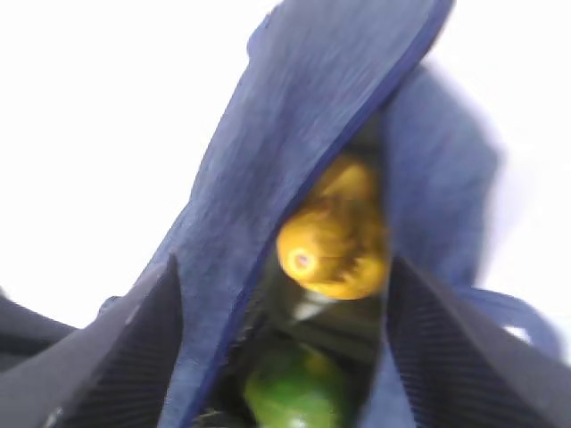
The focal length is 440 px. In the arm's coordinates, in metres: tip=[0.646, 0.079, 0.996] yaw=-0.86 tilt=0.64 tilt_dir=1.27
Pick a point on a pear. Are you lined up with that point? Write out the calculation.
Pear: at (335, 251)
Where the gripper would land, going straight down: (335, 273)
Error right in the picture ~ 0.000 m
Error up in the picture ~ 0.009 m
Picture right, in the arm's axes = (cos(yaw), sin(yaw)) = (cos(-0.86), sin(-0.86)) = (0.652, -0.758)
Picture up, in the arm's axes = (-sin(yaw), cos(yaw)) = (0.758, 0.652)
Move = error right * picture right + error up * picture up = 0.000 * (0.652, -0.758) + 0.009 * (0.758, 0.652) = (0.007, 0.006) m
Target = tip + move = (0.646, 0.079) + (0.007, 0.006) = (0.653, 0.085) m
Length of the move = sqrt(0.007**2 + 0.006**2) = 0.009 m
Lined up (within 0.02 m)? 0.009 < 0.02, so yes
